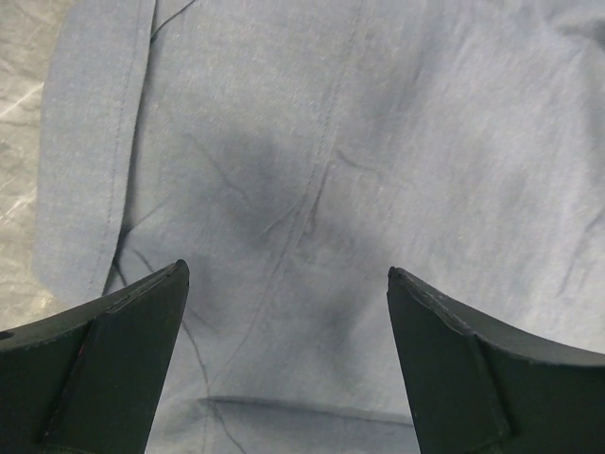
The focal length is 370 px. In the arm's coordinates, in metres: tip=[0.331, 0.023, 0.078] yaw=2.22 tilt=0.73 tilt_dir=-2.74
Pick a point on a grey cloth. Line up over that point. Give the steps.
Grey cloth: at (314, 146)
Spot straight below the gripper: (270, 245)
Offset right in the image ≈ 0.024 m
Offset up in the image ≈ 0.052 m
Image right, in the arm's axes = (cos(yaw), sin(yaw)) = (cos(2.22), sin(2.22)) = (-0.605, 0.797)
Image up, in the arm's axes = (-sin(yaw), cos(yaw)) = (-0.797, -0.605)
Move = offset right × image right + offset up × image up = 0.024 × (-0.605, 0.797) + 0.052 × (-0.797, -0.605) = (-0.056, -0.012) m
New position = tip + move = (0.331, 0.023) + (-0.056, -0.012) = (0.275, 0.011) m
Length of the move = √((-0.056)² + (-0.012)²) = 0.057 m
Lined up before moving (within 0.02 m)? 0.057 ≥ 0.02, so no
